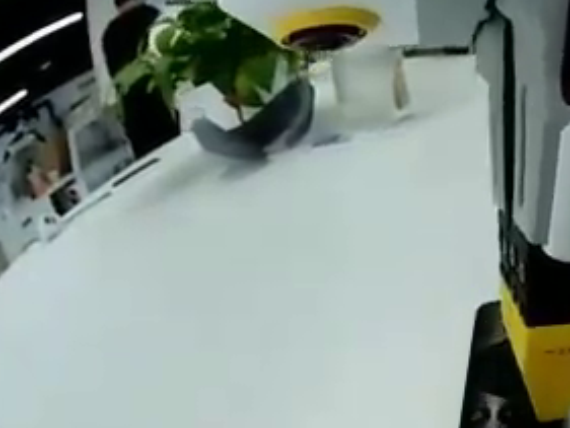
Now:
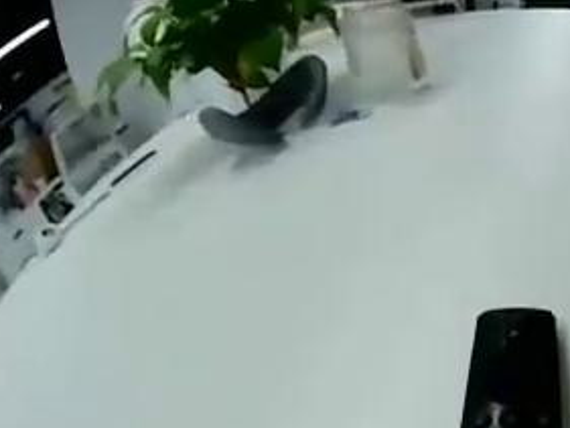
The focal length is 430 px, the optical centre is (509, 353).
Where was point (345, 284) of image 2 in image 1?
[278, 280]
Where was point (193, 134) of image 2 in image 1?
[193, 145]
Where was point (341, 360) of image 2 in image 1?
[255, 341]
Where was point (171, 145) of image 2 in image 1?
[175, 153]
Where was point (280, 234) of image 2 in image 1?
[240, 236]
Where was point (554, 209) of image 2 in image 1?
[484, 223]
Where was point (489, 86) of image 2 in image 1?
[465, 119]
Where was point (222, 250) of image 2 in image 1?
[190, 247]
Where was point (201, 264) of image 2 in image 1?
[171, 258]
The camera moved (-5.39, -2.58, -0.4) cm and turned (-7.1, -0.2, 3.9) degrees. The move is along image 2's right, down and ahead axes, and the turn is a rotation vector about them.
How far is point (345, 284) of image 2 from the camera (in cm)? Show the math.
Same point in image 1: (278, 280)
Lens distortion: too large to triangulate
Depth by eye ≈ 24.6 cm
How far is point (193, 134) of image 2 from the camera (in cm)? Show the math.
Same point in image 1: (193, 145)
Lens distortion: too large to triangulate
Depth by eye ≈ 54.9 cm
